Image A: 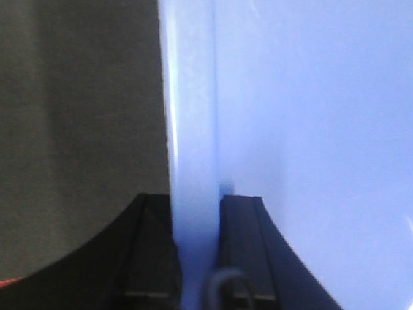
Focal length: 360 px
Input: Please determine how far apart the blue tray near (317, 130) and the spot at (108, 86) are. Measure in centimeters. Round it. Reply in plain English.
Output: Around 21 cm.
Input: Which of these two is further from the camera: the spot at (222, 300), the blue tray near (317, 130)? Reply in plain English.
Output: The blue tray near (317, 130) is more distant.
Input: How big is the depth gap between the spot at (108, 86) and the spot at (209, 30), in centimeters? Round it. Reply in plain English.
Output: Depth difference is 23 cm.
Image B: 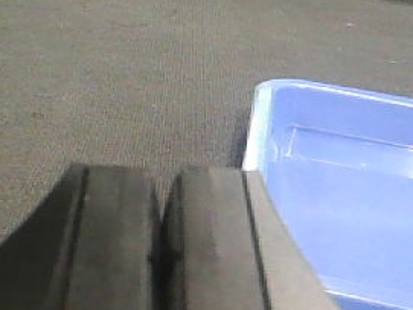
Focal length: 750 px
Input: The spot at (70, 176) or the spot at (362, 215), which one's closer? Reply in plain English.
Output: The spot at (70, 176) is nearer the lens.
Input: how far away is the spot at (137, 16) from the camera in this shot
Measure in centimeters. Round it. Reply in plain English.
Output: Depth: 78 cm.
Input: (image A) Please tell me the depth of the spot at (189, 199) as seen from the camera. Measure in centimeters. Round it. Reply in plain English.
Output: It's 10 cm away.
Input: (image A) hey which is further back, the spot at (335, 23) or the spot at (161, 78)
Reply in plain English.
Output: It's the spot at (161, 78).
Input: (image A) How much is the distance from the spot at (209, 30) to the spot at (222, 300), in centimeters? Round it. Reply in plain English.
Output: Close to 6 cm.
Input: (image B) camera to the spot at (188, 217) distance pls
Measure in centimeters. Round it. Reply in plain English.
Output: Its depth is about 10 cm.
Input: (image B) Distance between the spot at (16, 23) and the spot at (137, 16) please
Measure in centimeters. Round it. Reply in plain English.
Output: It's about 13 cm.
